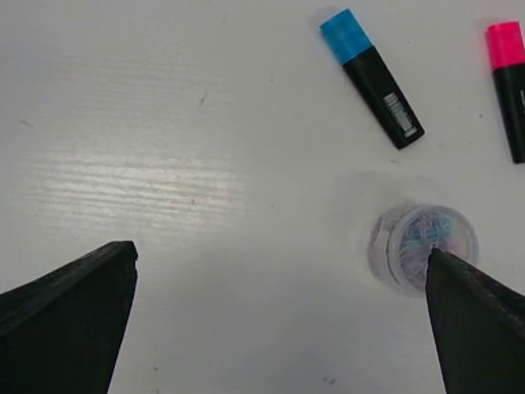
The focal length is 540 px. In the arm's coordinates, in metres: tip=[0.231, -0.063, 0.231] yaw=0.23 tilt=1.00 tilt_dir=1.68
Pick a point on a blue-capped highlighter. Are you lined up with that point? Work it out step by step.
Blue-capped highlighter: pixel (356, 52)
Where the gripper would land, going straight down: (231, 256)
Error right in the image ≈ 0.083 m
Error up in the image ≈ 0.143 m
Image right, in the arm's axes = (cos(yaw), sin(yaw)) = (cos(0.23), sin(0.23)) = (0.974, 0.228)
Image up, in the arm's axes = (-sin(yaw), cos(yaw)) = (-0.228, 0.974)
Move = error right * image right + error up * image up = 0.083 * (0.974, 0.228) + 0.143 * (-0.228, 0.974) = (0.048, 0.158) m
New position = tip + move = (0.231, -0.063) + (0.048, 0.158) = (0.279, 0.095) m
Length of the move = sqrt(0.048^2 + 0.158^2) = 0.165 m
Lined up (within 0.02 m)? 0.165 >= 0.02, so no
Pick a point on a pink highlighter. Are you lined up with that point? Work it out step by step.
Pink highlighter: pixel (510, 69)
Where the gripper would land, going straight down: (231, 256)
Error right in the image ≈ 0.200 m
Error up in the image ≈ 0.139 m
Image right, in the arm's axes = (cos(yaw), sin(yaw)) = (cos(0.23), sin(0.23)) = (0.974, 0.228)
Image up, in the arm's axes = (-sin(yaw), cos(yaw)) = (-0.228, 0.974)
Move = error right * image right + error up * image up = 0.200 * (0.974, 0.228) + 0.139 * (-0.228, 0.974) = (0.163, 0.181) m
New position = tip + move = (0.231, -0.063) + (0.163, 0.181) = (0.394, 0.118) m
Length of the move = sqrt(0.163^2 + 0.181^2) = 0.244 m
Lined up (within 0.02 m)? 0.244 >= 0.02, so no
